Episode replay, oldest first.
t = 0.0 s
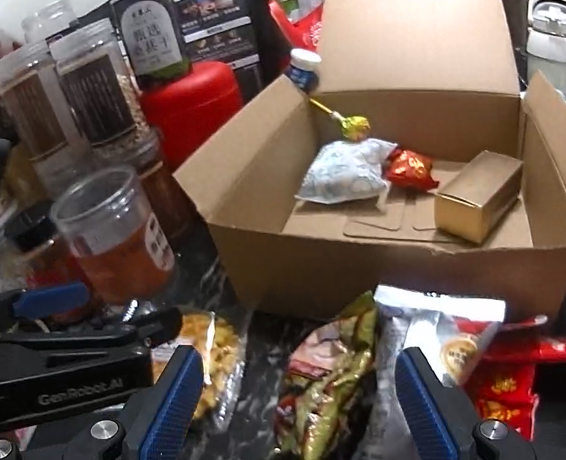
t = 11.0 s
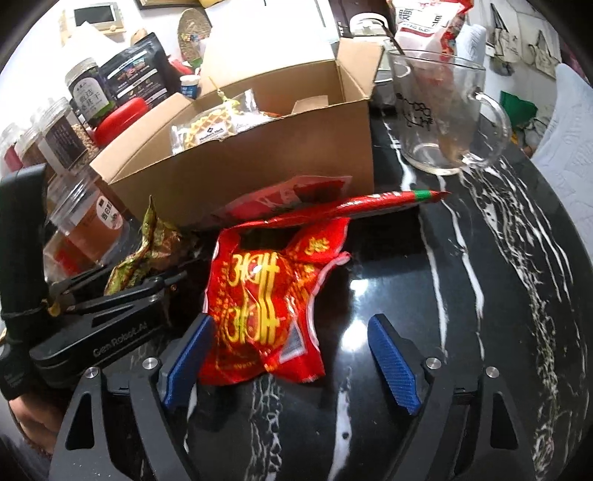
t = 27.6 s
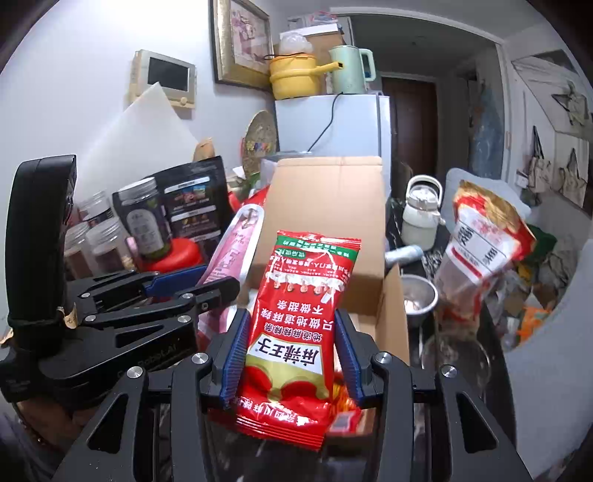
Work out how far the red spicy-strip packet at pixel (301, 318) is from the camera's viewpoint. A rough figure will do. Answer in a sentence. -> In this image, the depth of the red spicy-strip packet at pixel (301, 318) is roughly 116 mm.
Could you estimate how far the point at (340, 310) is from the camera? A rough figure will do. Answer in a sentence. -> The photo places the point at (340, 310) at a depth of 113 mm.
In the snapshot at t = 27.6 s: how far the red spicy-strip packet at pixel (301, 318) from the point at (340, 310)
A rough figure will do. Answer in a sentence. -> Going straight from the red spicy-strip packet at pixel (301, 318) to the point at (340, 310) covers 21 mm.
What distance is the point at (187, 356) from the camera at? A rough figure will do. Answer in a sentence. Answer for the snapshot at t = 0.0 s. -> Along the camera's viewing axis, the point at (187, 356) is 106 mm out.
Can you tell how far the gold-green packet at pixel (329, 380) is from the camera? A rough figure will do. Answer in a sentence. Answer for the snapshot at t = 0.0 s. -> From where the picture was taken, the gold-green packet at pixel (329, 380) is about 172 mm away.
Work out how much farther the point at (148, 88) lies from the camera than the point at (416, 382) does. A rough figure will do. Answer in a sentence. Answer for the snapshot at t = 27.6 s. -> Relative to the camera, the point at (148, 88) is deeper than the point at (416, 382) by 289 mm.
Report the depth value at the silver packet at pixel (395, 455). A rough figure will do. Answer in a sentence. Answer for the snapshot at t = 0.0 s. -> Along the camera's viewing axis, the silver packet at pixel (395, 455) is 127 mm out.
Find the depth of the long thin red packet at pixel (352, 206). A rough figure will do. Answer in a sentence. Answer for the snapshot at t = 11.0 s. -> The estimated depth of the long thin red packet at pixel (352, 206) from the camera is 120 mm.
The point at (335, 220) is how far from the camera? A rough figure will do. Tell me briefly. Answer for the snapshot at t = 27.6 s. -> The scene depth at the point at (335, 220) is 386 mm.
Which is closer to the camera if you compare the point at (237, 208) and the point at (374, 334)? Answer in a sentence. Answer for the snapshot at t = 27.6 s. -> Between the point at (237, 208) and the point at (374, 334), the one more in the foreground is the point at (374, 334).
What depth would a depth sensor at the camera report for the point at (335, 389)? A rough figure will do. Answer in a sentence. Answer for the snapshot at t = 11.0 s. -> By my estimate, the point at (335, 389) is 104 mm from the camera.
